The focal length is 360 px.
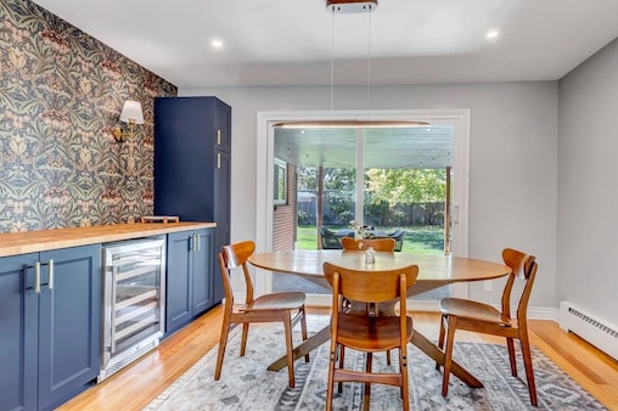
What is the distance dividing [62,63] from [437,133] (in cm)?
339

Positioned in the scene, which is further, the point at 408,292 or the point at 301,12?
the point at 301,12

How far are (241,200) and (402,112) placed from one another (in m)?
2.04

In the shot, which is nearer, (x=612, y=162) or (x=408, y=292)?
(x=408, y=292)

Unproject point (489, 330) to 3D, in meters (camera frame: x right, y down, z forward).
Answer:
(1.05, 0.72, 1.98)

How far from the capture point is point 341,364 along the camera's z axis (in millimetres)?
2209

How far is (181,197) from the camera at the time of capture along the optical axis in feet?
12.6

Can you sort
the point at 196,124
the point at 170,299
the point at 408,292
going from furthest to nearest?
the point at 196,124 → the point at 170,299 → the point at 408,292

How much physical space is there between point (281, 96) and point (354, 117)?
2.81ft

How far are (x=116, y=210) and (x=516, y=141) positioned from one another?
397 centimetres

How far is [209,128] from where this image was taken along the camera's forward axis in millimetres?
3724

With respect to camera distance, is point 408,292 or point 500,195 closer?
point 408,292

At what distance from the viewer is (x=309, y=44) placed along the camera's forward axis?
2932mm

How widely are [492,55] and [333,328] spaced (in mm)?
2698

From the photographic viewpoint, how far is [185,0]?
239cm

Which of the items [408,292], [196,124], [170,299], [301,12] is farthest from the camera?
[196,124]

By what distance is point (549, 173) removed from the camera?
138 inches

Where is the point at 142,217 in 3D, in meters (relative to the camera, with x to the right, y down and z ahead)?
(-1.64, 0.12, 3.71)

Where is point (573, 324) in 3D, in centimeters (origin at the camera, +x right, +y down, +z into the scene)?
(241, 108, 304)

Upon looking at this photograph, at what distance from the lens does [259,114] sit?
4.09 m

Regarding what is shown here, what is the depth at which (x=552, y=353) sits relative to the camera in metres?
2.66

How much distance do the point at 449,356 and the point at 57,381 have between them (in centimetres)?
219

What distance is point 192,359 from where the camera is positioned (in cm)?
271
